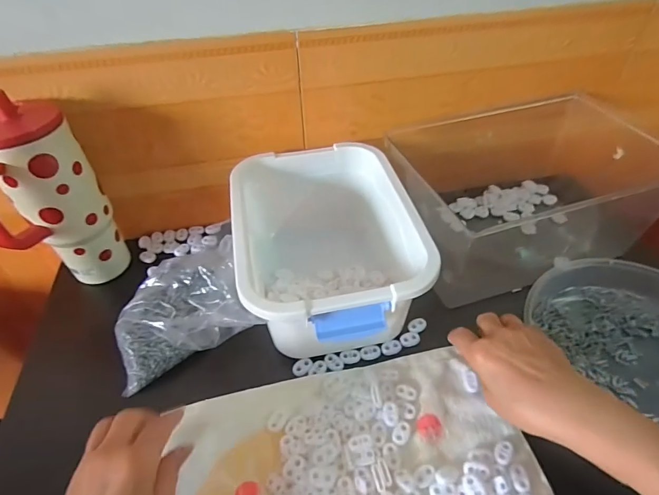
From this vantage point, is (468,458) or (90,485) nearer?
(90,485)

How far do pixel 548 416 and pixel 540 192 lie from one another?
418 millimetres

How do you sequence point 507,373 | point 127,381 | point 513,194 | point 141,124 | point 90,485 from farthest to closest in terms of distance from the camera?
point 513,194, point 141,124, point 127,381, point 507,373, point 90,485

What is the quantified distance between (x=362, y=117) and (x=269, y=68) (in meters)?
0.14

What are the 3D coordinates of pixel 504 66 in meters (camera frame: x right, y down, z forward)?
(0.233, -0.240, 0.526)

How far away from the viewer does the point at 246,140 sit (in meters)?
0.51

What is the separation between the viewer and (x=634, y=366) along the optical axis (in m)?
0.42

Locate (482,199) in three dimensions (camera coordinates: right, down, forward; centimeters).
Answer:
(23.5, -7.4, 60.9)

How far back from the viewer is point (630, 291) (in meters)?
0.49

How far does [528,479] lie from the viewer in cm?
34.0

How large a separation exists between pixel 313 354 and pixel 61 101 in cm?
39.5

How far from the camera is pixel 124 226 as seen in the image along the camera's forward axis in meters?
0.60

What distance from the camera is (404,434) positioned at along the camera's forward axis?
1.216ft

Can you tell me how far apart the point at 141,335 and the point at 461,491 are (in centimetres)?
34.1

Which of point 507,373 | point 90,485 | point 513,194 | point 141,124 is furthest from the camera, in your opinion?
point 513,194

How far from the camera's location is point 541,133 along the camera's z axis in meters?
0.62

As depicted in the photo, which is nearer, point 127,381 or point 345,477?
point 345,477

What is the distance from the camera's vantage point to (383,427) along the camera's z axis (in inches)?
14.71

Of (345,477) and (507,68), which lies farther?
(507,68)

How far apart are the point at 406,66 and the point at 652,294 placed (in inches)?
16.01

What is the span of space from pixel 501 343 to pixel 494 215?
0.960 feet

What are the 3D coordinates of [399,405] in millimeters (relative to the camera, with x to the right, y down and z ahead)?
(69, 155, 389)

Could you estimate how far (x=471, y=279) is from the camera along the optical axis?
475 mm
